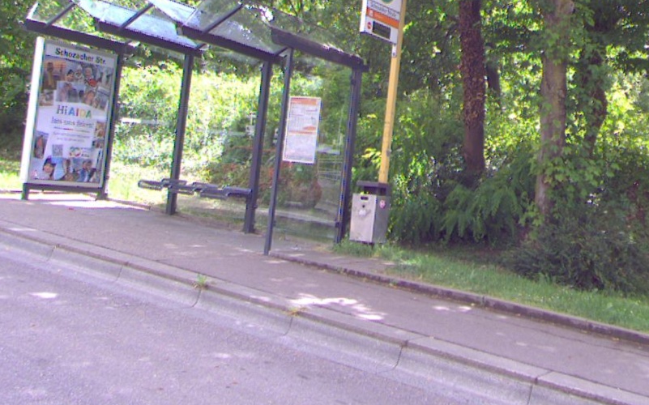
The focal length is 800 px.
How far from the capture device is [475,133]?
536 inches

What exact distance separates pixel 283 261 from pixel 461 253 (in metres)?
3.78

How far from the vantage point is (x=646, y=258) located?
1101 centimetres

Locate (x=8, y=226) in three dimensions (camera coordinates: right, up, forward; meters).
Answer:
(-3.32, -0.22, 9.01)

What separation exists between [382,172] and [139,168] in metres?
7.47

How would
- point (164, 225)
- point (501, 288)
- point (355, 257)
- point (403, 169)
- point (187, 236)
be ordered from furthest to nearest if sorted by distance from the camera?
point (403, 169)
point (164, 225)
point (187, 236)
point (355, 257)
point (501, 288)

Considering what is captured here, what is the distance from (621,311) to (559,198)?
2442mm

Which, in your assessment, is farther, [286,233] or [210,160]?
[210,160]

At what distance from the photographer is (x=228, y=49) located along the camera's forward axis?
1028 cm

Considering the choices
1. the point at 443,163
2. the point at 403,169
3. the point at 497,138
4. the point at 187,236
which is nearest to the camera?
the point at 187,236

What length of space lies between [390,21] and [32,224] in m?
4.62

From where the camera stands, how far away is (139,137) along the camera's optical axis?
19413 mm

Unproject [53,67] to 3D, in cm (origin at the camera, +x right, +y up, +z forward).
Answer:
(-381, 187, 1183)

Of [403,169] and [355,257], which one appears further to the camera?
[403,169]

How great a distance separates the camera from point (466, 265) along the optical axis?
10.2 m

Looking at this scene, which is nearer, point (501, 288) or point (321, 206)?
point (501, 288)

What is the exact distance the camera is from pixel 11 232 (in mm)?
8628

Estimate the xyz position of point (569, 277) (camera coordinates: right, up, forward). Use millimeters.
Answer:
(2866, -848, 9161)

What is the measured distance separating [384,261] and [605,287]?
2709 mm

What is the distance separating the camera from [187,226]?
36.1ft

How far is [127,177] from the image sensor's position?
56.4ft

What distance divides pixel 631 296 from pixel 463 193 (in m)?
3.18

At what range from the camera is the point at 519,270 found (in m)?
9.67
